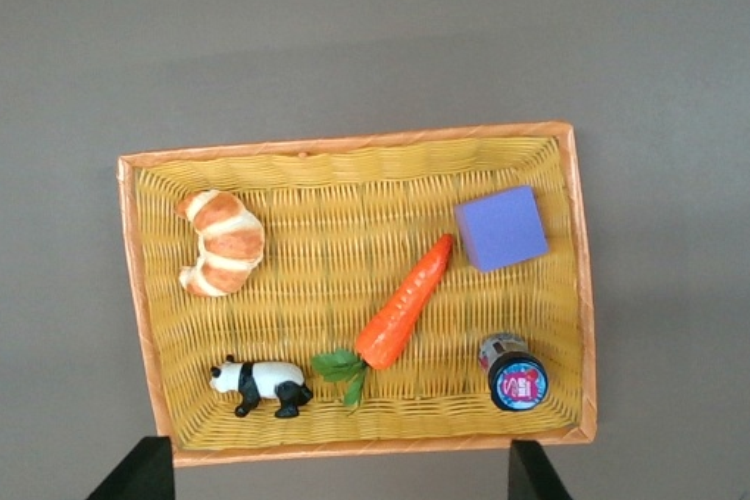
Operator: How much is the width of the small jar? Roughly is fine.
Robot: ~5 cm
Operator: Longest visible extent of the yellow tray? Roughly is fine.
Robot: ~40 cm
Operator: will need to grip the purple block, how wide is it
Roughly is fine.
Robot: ~7 cm
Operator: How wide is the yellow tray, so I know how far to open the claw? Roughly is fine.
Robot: ~28 cm
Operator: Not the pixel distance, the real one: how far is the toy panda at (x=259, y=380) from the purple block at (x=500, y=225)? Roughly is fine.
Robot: ~26 cm
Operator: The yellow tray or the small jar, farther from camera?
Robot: The yellow tray
